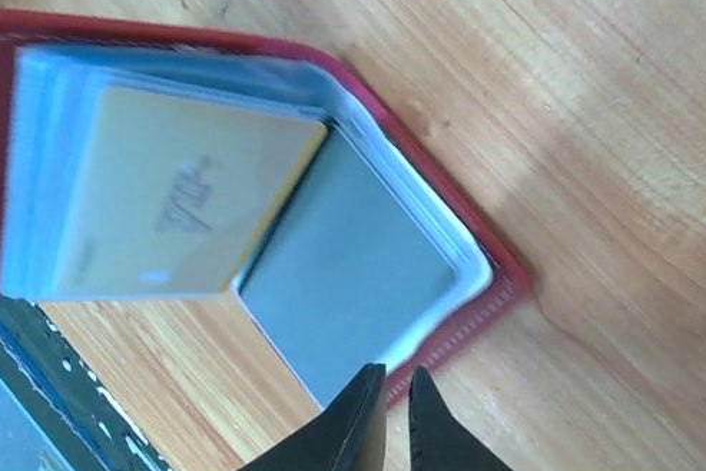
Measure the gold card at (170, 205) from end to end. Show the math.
True size: about 5.2 cm
Edges: (74, 189), (269, 223)
Size in the image = sqrt((269 - 74)^2 + (223 - 189)^2) = 198 px
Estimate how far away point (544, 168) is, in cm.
14.3
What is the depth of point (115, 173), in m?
0.136
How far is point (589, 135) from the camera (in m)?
0.134
